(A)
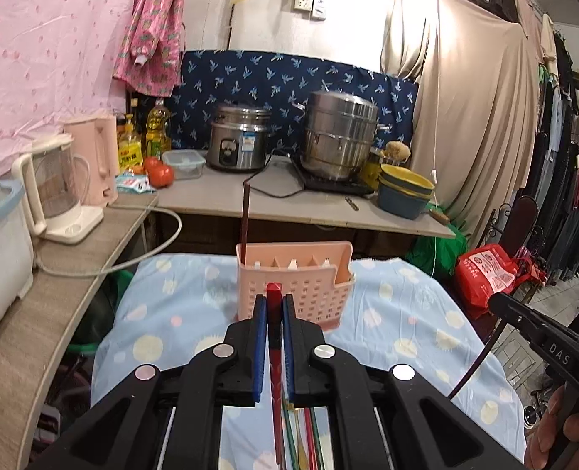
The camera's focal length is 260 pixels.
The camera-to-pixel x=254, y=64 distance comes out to 38in.
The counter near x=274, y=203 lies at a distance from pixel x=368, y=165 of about 21in.
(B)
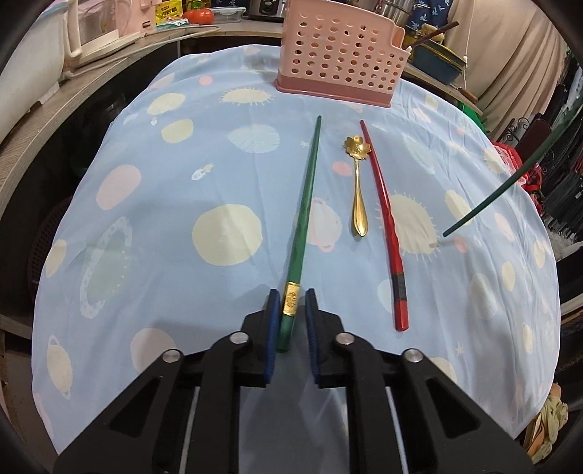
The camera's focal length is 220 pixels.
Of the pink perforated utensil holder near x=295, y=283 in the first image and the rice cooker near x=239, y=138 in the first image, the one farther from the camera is the rice cooker.
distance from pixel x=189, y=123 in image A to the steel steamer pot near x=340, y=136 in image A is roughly 29in
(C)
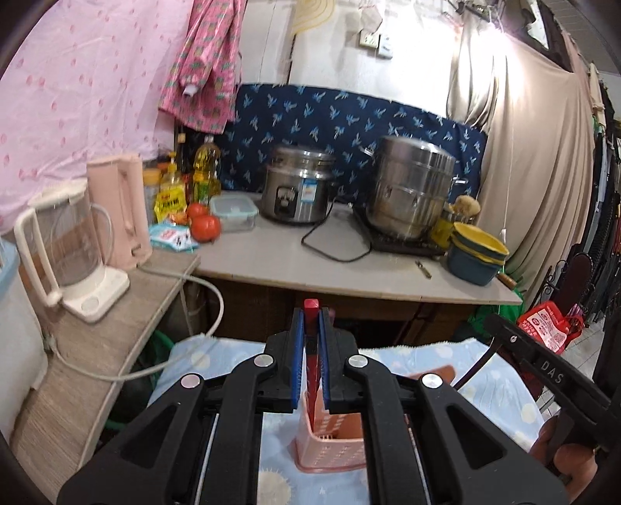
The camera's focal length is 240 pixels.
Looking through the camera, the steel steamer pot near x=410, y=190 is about 26in away.
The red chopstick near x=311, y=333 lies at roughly 5in from the camera.
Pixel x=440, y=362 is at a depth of 16in.
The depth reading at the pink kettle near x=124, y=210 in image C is 14in.
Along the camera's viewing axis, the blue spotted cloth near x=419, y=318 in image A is 18in out.
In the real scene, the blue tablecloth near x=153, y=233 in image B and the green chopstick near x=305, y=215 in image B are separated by 4in, point to point.
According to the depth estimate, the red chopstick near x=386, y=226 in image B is 7in from the camera.
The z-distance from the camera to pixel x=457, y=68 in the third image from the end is 33in.
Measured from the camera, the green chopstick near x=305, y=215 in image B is 6in away.
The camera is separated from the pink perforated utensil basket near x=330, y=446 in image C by 6in.
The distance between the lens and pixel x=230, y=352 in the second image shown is 3in.
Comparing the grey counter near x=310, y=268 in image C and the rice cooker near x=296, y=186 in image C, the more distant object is the rice cooker.
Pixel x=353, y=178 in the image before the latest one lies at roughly 7in from the camera.
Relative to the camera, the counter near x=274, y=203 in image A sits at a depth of 31in.
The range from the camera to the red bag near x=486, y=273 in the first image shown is 35in.
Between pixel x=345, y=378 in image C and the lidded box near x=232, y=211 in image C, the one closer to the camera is pixel x=345, y=378 in image C.
